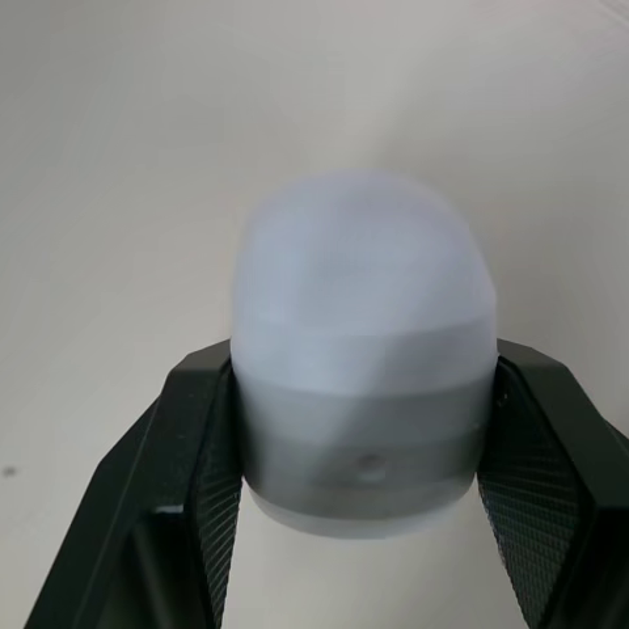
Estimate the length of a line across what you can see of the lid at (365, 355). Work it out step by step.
Real span ≈ 3.9 cm
Edge pixels: (231, 355), (497, 355)
Span in pixels = 497 - 231 = 266 px
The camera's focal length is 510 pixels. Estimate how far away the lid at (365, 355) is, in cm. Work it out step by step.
Depth = focal length · real span / span in pixels = 510 · 3.9 / 266 = 7.5 cm
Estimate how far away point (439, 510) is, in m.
0.077
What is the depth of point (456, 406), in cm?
7.2
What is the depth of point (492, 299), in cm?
7.7
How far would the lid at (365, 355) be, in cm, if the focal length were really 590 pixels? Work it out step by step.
Depth = focal length · real span / span in pixels = 590 · 3.9 / 266 = 8.7 cm
